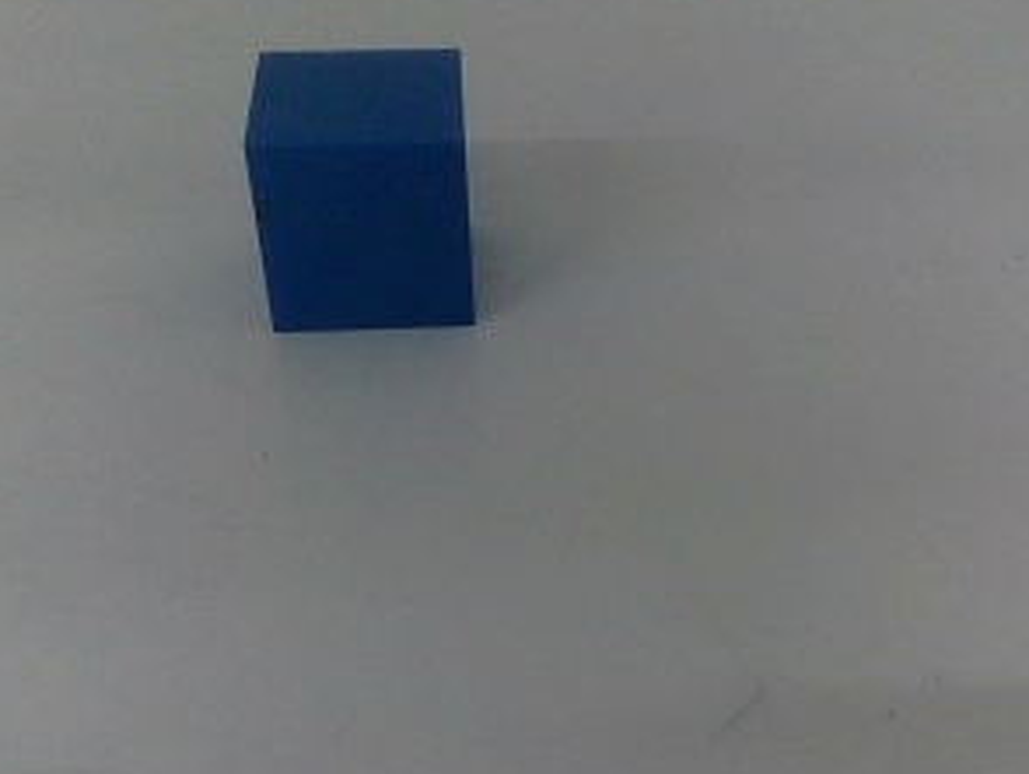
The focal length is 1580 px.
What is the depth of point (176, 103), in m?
0.496
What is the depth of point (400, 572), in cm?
32.3
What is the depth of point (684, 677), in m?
0.299
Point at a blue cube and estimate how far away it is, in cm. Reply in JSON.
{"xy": [362, 187], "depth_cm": 36.9}
